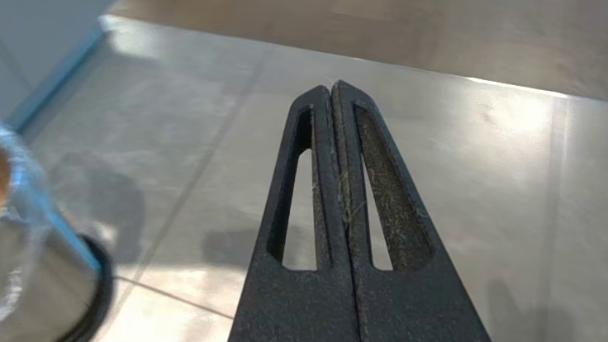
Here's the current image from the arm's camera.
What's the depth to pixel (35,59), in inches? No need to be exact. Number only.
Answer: 37
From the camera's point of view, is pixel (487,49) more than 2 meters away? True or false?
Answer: False.
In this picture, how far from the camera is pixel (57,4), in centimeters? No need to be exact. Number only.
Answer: 96
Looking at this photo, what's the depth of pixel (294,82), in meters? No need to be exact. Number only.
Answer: 1.06
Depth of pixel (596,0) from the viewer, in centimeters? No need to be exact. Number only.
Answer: 115
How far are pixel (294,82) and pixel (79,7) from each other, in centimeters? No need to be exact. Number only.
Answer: 45
